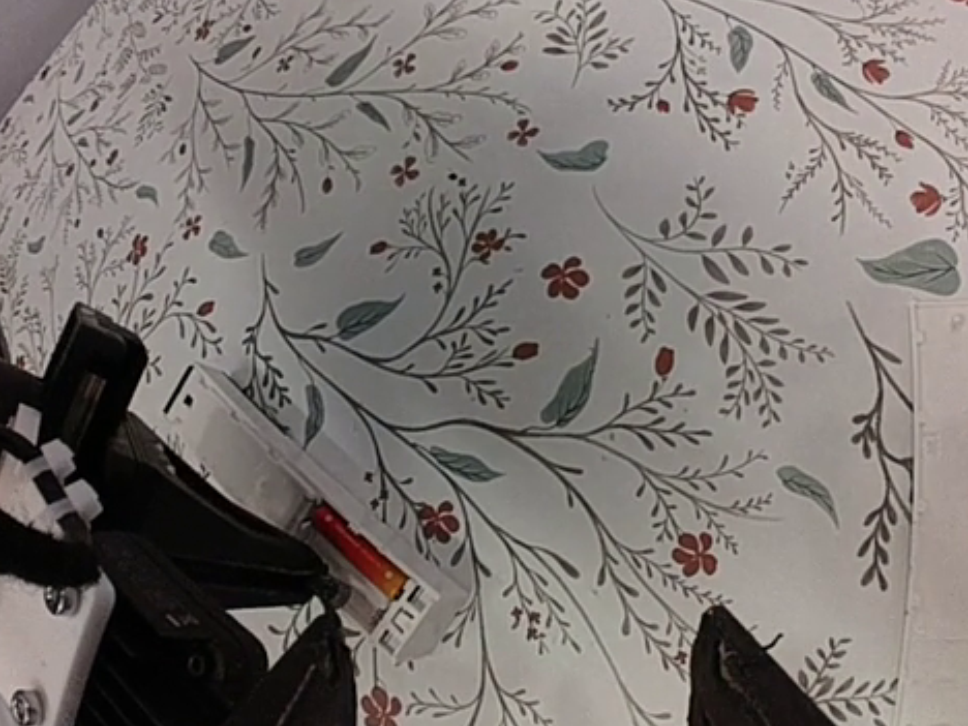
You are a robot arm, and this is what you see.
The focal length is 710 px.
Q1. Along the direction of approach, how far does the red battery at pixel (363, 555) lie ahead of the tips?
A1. 9.6 cm

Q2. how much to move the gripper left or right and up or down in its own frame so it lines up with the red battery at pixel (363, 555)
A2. 4.9 cm left / 8.6 cm down

